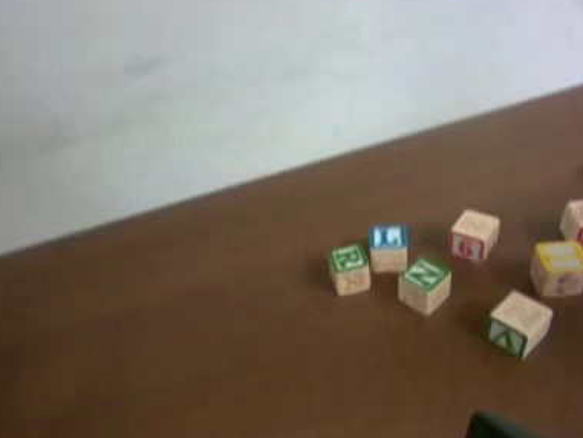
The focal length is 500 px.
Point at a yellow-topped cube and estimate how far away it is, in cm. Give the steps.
Pixel: (560, 262)
Edges: (560, 242), (560, 294)
Apparent size = 294 - 242 = 52 px
Real size: about 4.1 cm
Distance = focal length * real size / apparent size = 500 * 4.1 / 52 = 39.4 cm
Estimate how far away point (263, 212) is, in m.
0.56
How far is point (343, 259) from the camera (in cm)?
43.8
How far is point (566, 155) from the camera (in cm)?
50.0
